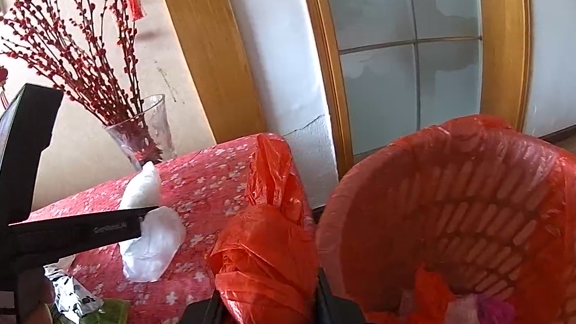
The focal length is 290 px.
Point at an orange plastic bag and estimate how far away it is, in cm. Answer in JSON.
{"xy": [264, 258], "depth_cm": 9.5}
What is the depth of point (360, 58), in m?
1.063
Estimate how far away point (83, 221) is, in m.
0.129
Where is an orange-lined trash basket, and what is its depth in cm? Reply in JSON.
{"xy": [480, 201], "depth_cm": 25.4}
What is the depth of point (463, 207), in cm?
26.6
